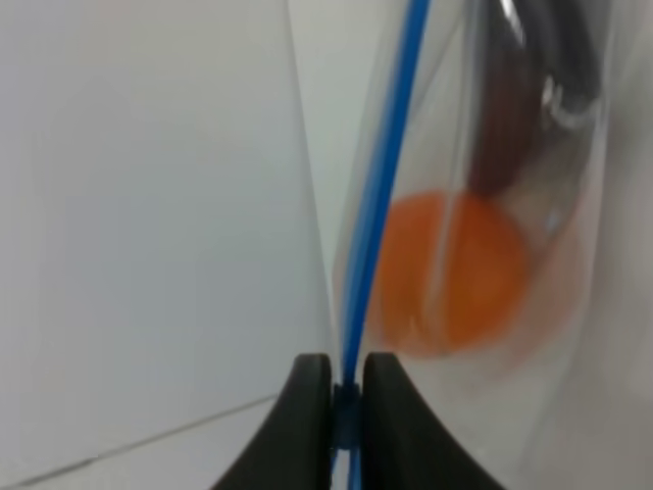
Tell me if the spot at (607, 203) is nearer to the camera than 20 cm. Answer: No
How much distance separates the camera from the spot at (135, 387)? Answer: Roughly 43.6 cm from the viewpoint.
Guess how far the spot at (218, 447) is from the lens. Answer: It's roughly 46.8 cm from the lens.
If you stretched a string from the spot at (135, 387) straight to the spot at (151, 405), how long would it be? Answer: They're about 1.8 cm apart.
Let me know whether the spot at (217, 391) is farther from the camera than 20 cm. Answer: Yes
